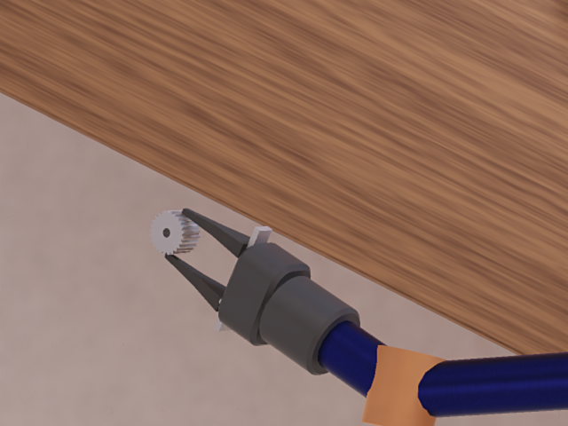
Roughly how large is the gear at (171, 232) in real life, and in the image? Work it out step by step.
Actual size ≈ 3.8 cm
Edges: (152, 232), (199, 232)
Size in the image = 199 - 152 = 47 px
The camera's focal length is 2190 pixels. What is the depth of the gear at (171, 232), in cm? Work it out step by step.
Depth = focal length × actual size / size in the image = 2190 × 3.8 / 47 = 177.1 cm
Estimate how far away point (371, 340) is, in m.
1.625
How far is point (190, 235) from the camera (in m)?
1.732
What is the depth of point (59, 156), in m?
2.631
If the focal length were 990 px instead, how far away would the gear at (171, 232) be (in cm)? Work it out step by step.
Depth = focal length × actual size / size in the image = 990 × 3.8 / 47 = 80.0 cm
